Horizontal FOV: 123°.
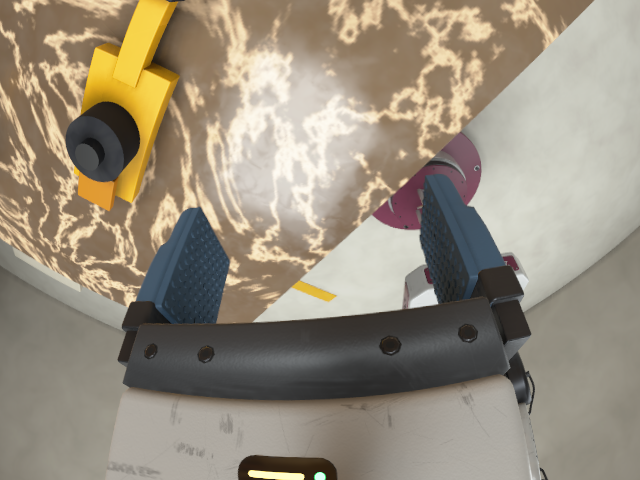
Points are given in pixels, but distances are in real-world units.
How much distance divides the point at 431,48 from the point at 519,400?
0.71 metres

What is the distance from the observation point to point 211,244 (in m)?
0.13

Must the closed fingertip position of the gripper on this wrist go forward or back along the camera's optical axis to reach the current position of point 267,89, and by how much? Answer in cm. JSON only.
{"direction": "forward", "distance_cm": 16.7}

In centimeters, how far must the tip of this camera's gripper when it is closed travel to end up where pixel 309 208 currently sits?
29.3

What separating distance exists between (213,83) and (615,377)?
2733 millimetres

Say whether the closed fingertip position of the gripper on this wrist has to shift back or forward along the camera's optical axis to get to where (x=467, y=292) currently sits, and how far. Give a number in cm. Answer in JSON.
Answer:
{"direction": "back", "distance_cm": 5.0}

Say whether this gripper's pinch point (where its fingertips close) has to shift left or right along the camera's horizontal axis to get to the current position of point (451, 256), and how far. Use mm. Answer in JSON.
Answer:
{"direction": "right", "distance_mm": 45}

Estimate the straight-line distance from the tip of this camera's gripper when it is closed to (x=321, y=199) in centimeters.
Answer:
28.4

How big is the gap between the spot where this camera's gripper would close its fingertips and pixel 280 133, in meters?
0.24

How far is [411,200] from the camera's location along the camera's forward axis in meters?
1.15

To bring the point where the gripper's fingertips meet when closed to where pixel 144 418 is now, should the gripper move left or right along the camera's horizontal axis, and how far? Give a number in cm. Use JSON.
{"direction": "left", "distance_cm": 3.9}

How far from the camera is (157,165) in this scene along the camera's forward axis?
362 mm

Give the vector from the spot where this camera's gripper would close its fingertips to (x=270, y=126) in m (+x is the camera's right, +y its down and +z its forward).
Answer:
(-0.056, -0.126, 0.200)

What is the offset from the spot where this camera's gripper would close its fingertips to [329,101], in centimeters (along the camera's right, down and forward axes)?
(1.3, -14.8, 17.9)

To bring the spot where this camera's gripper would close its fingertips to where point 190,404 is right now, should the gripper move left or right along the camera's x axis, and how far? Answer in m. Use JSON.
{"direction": "left", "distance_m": 0.027}

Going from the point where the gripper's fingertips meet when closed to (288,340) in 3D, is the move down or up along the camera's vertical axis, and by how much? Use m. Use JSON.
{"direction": "down", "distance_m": 0.030}

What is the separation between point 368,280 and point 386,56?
1596 mm

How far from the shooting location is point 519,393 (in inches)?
19.97

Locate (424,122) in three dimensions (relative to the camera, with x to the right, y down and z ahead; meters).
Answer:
(0.126, -0.141, 0.325)

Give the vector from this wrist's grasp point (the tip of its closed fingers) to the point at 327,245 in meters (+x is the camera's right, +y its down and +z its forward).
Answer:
(0.014, 0.016, 0.345)
